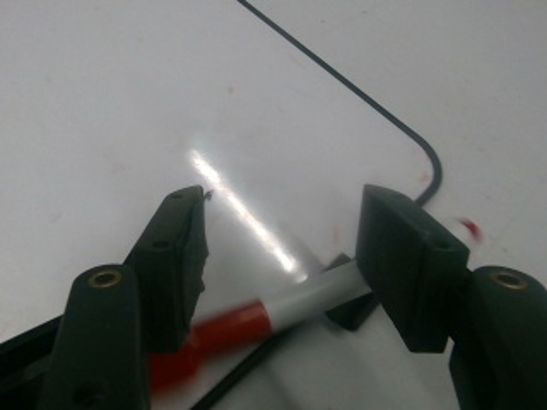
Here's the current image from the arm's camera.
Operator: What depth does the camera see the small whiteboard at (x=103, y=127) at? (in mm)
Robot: 136 mm
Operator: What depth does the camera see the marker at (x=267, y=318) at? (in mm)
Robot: 110 mm
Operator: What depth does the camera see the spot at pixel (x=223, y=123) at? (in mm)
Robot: 147 mm
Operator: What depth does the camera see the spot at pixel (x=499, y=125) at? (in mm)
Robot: 179 mm
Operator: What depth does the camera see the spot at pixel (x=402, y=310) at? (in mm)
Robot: 80 mm
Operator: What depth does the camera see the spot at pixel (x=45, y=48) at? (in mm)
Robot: 150 mm
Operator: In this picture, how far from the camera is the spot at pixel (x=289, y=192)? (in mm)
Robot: 136 mm
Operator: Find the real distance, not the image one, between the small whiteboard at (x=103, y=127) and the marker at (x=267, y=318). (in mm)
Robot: 92 mm
